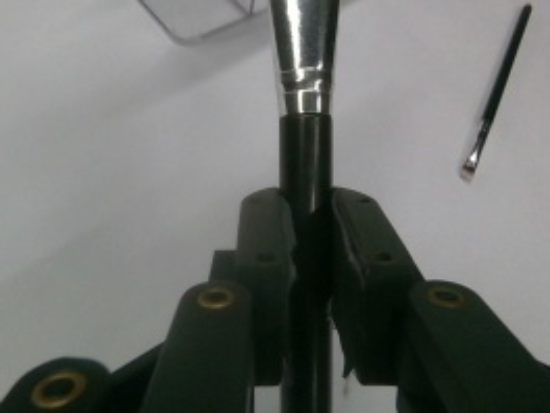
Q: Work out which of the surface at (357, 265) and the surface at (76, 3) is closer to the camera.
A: the surface at (357, 265)
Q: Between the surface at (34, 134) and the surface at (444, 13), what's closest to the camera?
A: the surface at (34, 134)
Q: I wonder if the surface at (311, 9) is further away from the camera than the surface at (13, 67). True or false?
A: false
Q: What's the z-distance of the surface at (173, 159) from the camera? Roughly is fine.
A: about 7 inches
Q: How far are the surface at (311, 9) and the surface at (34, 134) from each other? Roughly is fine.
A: about 6 inches
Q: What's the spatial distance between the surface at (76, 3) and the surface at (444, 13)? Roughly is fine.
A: about 8 inches
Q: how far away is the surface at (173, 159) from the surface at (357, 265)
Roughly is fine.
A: about 5 inches
